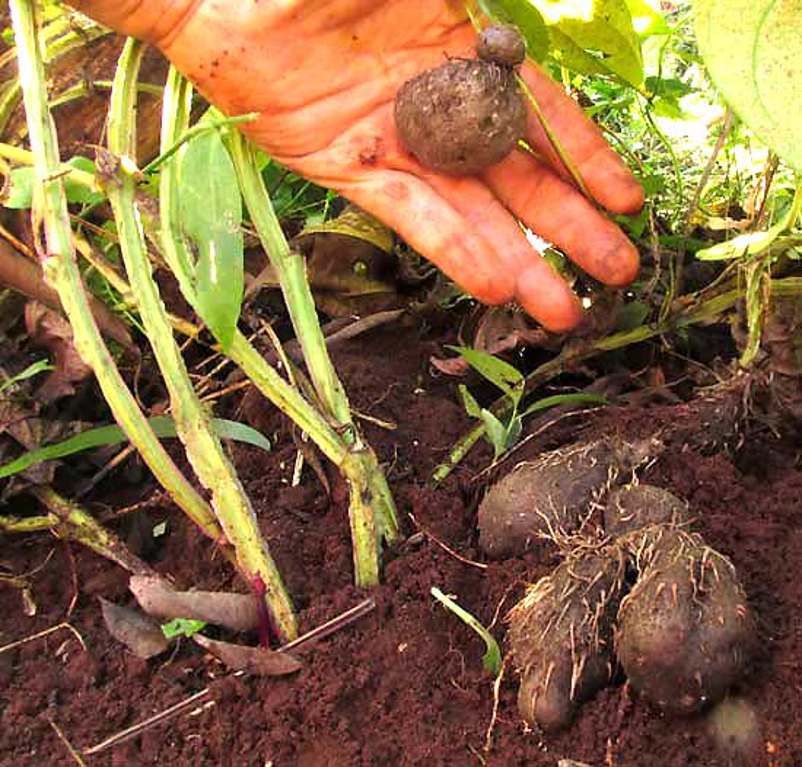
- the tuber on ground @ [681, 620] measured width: 4.3 cm.
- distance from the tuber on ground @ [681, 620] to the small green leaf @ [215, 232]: 20.6 cm.
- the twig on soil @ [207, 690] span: 11.7 cm.
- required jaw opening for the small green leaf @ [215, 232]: 1.9 cm.
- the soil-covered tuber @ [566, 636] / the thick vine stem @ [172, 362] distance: 16.2 cm.
